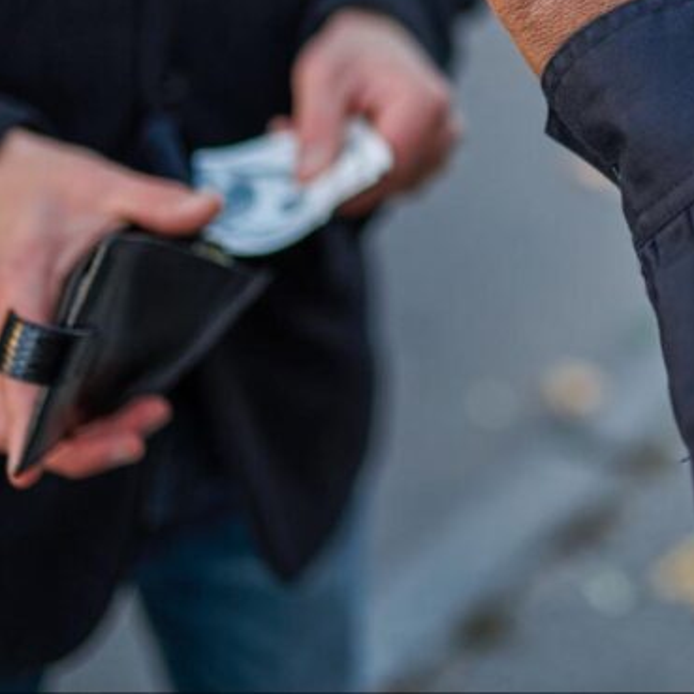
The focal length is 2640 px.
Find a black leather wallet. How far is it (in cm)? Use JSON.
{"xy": [123, 330], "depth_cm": 110.5}
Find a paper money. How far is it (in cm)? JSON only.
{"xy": [281, 190], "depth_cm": 121.1}
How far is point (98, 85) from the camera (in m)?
1.20
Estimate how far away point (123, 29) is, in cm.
119.9
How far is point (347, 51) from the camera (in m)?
1.25
